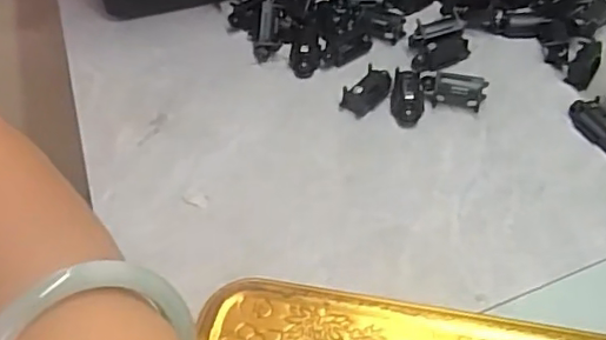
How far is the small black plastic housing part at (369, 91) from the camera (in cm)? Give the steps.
Edge pixels: (343, 111), (387, 71)
Physical size ≈ 3.3 cm
Apparent size = √((387 - 343)² + (111 - 71)²) = 59 px
Focal length ≈ 660 px
Depth = focal length × physical size / apparent size = 660 × 3.3 / 59 = 36.9 cm
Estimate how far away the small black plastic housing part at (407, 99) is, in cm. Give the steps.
Edge pixels: (407, 70), (407, 128)
Physical size ≈ 3.2 cm
Apparent size = 128 - 70 = 58 px
Depth = focal length × physical size / apparent size = 660 × 3.2 / 58 = 36.4 cm
